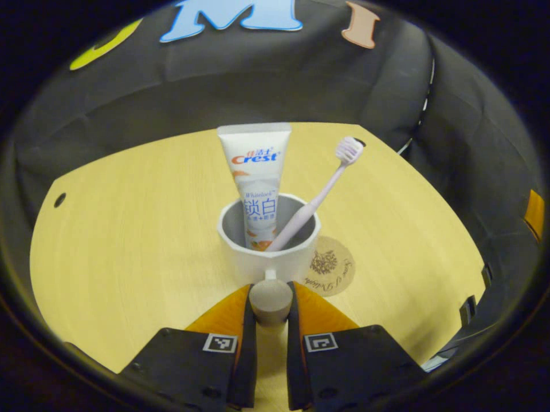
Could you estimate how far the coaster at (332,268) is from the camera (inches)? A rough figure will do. 9in
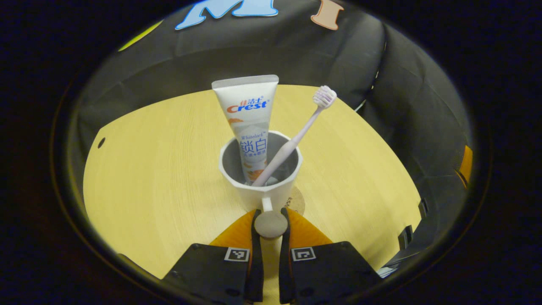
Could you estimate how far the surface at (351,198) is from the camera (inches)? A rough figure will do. 9in
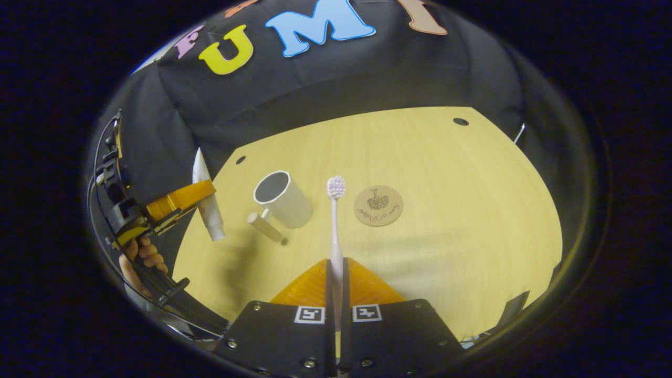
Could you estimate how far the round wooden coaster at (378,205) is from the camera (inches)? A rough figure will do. 12in
